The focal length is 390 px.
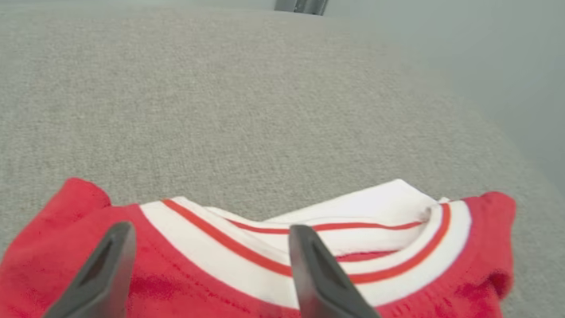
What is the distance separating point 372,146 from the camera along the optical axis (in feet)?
0.893

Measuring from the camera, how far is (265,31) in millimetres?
371

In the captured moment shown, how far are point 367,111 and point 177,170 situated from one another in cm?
15.6

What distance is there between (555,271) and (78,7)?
1.279 ft

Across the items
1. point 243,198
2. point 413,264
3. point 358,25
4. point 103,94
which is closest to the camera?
point 413,264

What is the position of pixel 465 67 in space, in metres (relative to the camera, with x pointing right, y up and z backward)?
(0.281, 0.141, -0.703)

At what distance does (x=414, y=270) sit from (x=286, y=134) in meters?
0.121

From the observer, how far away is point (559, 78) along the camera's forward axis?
590mm

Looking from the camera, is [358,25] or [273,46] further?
[358,25]

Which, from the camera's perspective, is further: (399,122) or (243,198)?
(399,122)

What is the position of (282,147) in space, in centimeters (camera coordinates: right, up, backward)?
(-0.1, 0.7, -24.5)

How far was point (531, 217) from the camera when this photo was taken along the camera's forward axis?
0.270 meters

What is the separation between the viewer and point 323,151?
253 mm

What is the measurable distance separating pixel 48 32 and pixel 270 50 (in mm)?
179

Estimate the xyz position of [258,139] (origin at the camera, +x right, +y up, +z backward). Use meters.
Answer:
(-0.015, 0.012, -0.244)

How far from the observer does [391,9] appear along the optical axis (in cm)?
83.6

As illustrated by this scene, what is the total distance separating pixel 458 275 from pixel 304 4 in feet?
3.085

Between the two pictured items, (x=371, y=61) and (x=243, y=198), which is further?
(x=371, y=61)

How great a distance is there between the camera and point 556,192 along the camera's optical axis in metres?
0.324

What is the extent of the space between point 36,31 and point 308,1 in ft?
2.671

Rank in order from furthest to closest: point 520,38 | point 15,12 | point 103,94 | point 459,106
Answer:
1. point 520,38
2. point 459,106
3. point 15,12
4. point 103,94

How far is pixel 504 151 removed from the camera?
33.5cm

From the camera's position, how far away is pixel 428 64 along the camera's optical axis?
42.5cm
